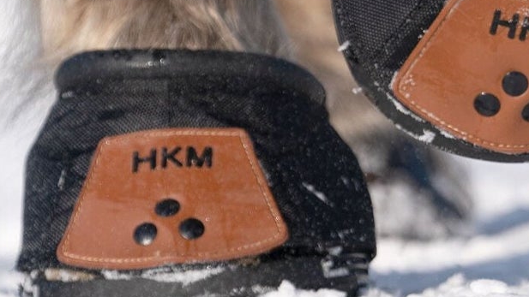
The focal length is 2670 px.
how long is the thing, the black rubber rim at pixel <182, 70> 9.4 cm.
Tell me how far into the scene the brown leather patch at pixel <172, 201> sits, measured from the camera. 94.5 cm.
